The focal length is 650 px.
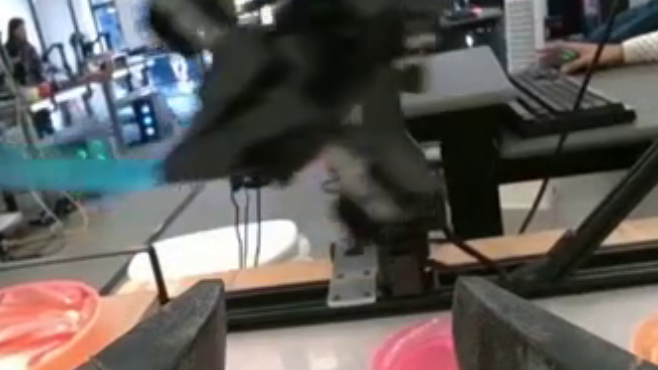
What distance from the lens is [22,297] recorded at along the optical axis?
16.64 inches

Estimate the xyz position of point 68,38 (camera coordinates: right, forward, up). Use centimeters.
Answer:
(-210.0, 506.0, 117.6)

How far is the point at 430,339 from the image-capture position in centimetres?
60.3

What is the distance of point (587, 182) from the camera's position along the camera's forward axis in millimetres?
1005

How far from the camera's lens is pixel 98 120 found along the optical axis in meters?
5.044

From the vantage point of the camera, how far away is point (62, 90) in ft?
16.181

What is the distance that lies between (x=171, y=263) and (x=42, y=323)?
1.071 meters

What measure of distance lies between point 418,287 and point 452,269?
2.19 inches

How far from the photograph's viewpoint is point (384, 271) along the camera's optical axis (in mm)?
680

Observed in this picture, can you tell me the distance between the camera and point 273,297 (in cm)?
73.5

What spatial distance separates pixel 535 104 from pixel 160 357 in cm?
108.8

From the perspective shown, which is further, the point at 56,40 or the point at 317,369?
the point at 56,40

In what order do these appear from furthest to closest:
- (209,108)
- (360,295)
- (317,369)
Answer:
(360,295)
(317,369)
(209,108)

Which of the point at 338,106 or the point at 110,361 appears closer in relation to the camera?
the point at 110,361

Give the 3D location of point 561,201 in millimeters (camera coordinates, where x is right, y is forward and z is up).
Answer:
(336, 961, -25)

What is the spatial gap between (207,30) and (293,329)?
1.365 ft

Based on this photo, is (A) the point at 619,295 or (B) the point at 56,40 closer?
(A) the point at 619,295

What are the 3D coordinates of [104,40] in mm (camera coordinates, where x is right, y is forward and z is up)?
(-1822, 5110, 1165)

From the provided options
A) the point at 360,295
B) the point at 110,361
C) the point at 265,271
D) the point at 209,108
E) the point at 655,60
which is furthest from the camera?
the point at 655,60

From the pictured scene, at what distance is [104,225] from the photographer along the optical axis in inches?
153.24

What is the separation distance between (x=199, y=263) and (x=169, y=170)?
1147 mm

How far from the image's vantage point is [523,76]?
4.411 feet

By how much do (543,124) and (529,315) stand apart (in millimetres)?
972
